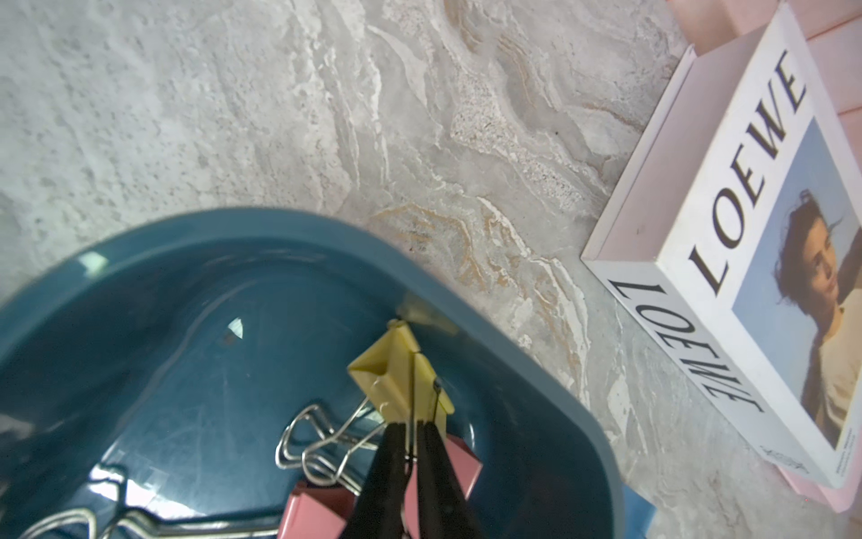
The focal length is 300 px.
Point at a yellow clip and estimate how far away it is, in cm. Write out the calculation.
Pixel: (378, 371)
Edges: (374, 343), (444, 435)
Span in pixels = √((444 − 374)² + (435 − 343)²) = 116 px
True span ≈ 4.5 cm
Depth = focal length × true span ÷ span in pixels = 300 × 4.5 ÷ 116 = 11.6 cm
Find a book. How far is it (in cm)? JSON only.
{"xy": [723, 249], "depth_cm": 16.0}
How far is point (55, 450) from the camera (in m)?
0.084
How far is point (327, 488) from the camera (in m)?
0.119
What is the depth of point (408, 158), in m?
0.138
